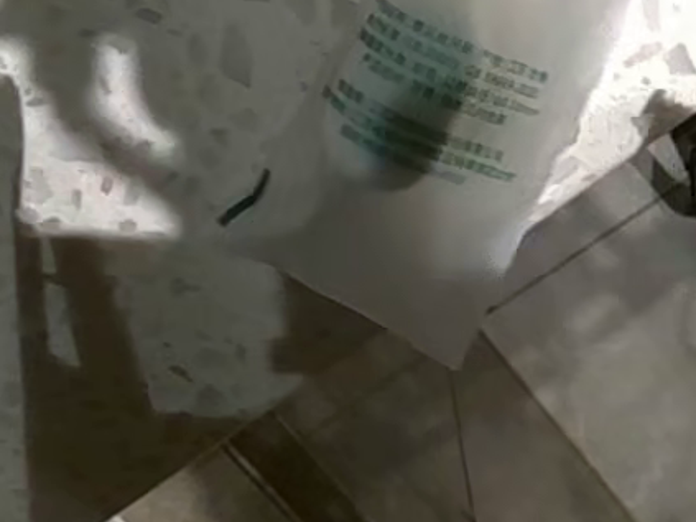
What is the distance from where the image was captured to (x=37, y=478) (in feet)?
0.541

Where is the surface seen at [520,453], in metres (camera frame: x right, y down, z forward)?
(0.170, 0.193, 1.118)

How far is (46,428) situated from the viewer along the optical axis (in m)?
0.162

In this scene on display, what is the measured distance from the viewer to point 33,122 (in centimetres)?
14.4

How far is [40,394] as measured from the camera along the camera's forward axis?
16.0cm

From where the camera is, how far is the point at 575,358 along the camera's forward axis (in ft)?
3.648

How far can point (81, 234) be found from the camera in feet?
0.493

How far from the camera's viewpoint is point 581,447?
115.0 cm

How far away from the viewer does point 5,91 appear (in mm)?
142

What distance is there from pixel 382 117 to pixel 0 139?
0.181 feet

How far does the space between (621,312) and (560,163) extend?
3.212 feet

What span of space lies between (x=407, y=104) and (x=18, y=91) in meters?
0.055

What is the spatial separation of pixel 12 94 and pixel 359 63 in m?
0.050

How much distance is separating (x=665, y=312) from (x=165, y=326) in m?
0.997

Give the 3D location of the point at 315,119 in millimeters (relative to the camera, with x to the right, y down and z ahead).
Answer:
(-5, -18, 134)

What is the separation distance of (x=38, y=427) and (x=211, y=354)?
0.098 ft

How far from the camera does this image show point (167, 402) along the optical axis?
0.160 metres

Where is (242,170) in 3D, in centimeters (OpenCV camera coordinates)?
(-1.5, -1.3, 14.6)
